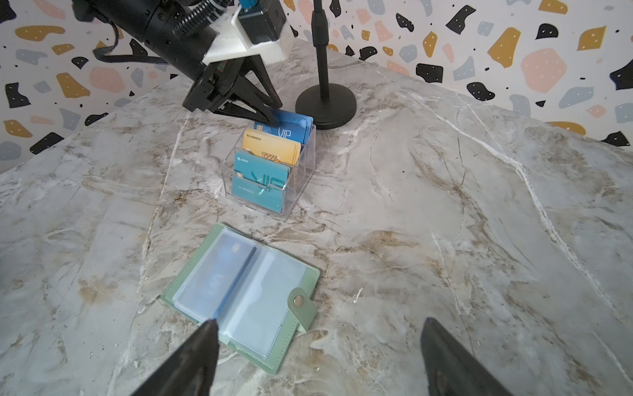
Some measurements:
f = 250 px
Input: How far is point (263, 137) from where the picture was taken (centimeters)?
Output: 34.6
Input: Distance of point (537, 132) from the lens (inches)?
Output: 14.8
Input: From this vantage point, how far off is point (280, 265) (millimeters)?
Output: 294
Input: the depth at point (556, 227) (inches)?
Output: 11.5
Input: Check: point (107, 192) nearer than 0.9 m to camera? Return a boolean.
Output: True
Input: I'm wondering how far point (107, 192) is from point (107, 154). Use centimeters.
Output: 9.6
